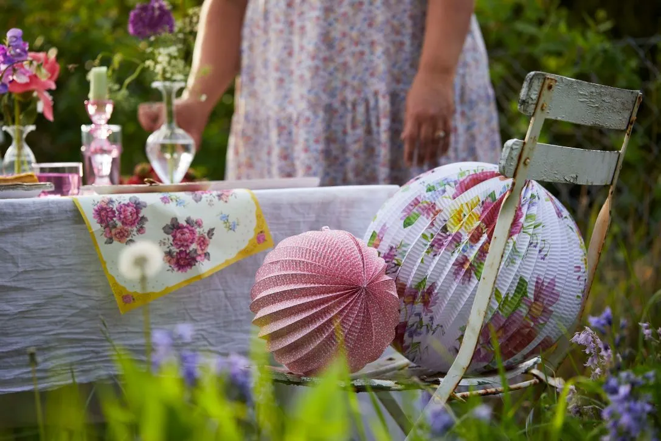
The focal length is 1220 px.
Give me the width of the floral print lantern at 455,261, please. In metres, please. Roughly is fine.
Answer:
0.34 metres
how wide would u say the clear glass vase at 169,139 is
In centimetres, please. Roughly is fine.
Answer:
8 centimetres
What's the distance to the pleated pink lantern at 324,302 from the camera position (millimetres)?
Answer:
1778 millimetres
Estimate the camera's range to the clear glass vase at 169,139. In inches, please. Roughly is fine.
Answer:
86 inches
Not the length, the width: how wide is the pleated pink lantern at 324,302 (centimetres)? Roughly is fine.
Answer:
22 centimetres
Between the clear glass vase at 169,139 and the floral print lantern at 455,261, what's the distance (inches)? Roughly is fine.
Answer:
25 inches
